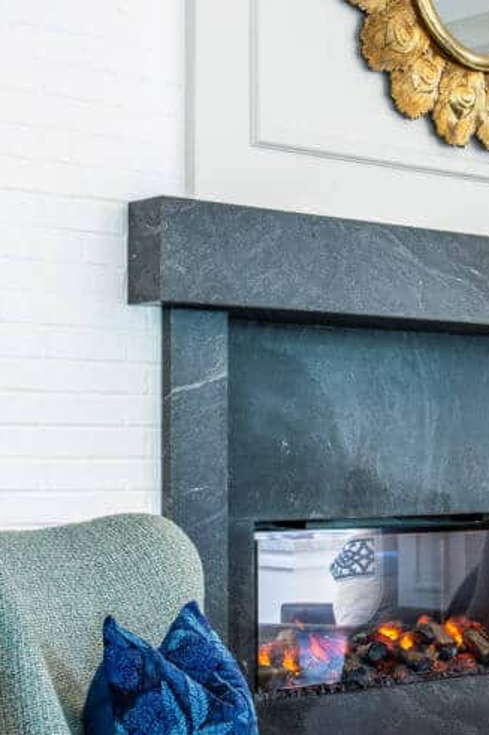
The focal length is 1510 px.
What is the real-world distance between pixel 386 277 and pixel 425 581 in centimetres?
88

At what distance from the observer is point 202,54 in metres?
3.23

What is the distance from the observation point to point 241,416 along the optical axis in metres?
3.39

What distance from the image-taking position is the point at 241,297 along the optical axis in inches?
123

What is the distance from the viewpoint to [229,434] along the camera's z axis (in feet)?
11.0

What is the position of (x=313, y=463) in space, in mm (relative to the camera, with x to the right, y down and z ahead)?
(160, 223, 3506)

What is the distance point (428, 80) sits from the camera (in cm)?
361

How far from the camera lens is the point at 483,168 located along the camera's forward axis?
3.73 meters

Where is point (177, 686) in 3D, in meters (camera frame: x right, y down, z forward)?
(-0.10, 0.48, 2.27)

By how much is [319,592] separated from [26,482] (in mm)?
937

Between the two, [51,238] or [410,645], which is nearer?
[51,238]

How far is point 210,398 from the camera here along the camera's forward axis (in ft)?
10.4

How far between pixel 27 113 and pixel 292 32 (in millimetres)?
703

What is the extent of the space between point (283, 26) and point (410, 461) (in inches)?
42.6

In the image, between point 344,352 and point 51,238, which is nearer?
point 51,238

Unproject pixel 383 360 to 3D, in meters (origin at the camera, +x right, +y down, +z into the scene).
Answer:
(0.34, -0.02, 3.66)

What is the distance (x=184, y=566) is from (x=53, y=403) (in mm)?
487

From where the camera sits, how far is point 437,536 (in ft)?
12.5

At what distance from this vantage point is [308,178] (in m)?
3.40

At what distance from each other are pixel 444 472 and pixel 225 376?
810 mm
